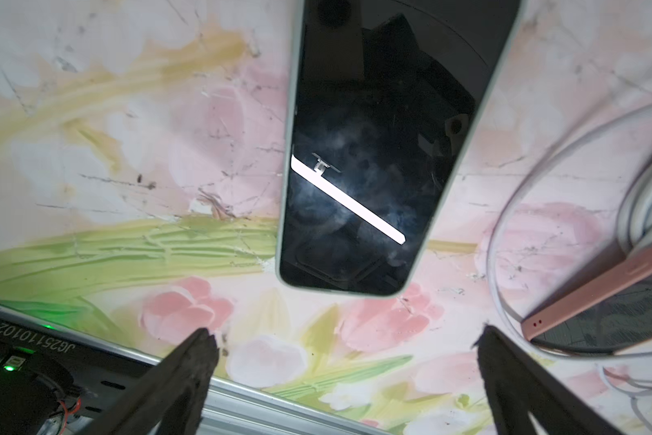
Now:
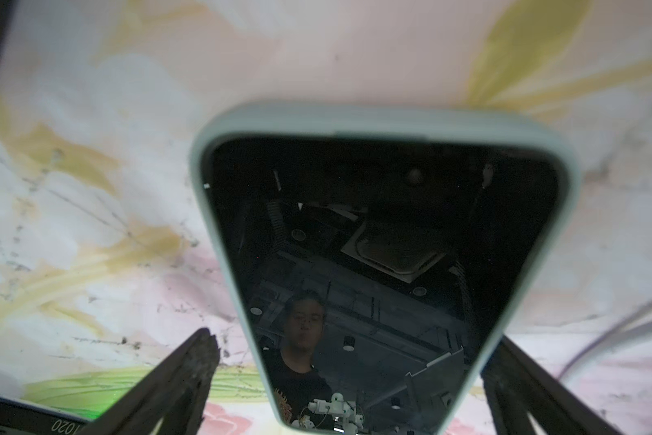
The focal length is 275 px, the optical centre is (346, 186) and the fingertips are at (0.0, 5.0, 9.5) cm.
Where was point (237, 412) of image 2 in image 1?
[222, 292]
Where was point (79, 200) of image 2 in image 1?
out of view
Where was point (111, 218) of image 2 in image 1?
[191, 16]
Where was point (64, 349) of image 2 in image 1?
[60, 193]
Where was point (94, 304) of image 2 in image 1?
[127, 125]
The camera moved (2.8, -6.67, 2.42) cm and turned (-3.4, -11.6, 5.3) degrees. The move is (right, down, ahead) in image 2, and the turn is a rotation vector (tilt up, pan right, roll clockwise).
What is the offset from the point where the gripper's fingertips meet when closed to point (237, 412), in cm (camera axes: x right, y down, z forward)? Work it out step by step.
Same point in image 1: (222, 292)
Lens distortion: small
With the camera's turn undone = (222, 292) rotated by (3.4, 11.6, -5.3) degrees = (294, 275)
Disparity in y = 275 - 412 = -137 px
Pixels from centre = 275 - 186 = 89 px
Depth = (focal length * move down - pixels from centre * move ahead) / disparity = (275 * (-6.67) - 89 * 2.42) / (-137) = (-1834.25 - 215.38) / (-137) = -2049.63 / (-137) = 15.0 cm
Right of the camera ~ -5.9 cm
Down from the camera ~ 11.6 cm
From the fingertips = (right, down, depth) - fingertips = (-5.9, 11.6, 15.0) - (0.0, 5.0, 9.5) = (-5.9, 6.6, 5.5) cm
Between the fingers? no
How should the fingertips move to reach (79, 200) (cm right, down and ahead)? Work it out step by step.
Same point in image 1: out of view, so can't triangulate
Depth ~ 7.6 cm
Right of the camera = (x - centre x) * depth / focal length = (79 - 346) * 7.6 / 275 = -7.4 cm
Down from the camera = (y - centre y) * depth / focal length = (200 - 186) * 7.6 / 275 = 0.4 cm
From the fingertips = (right, down, depth) - fingertips = (-7.4, 0.4, 7.6) - (0.0, 5.0, 9.5) = (-7.4, -4.6, -1.9) cm
Between the fingers? no
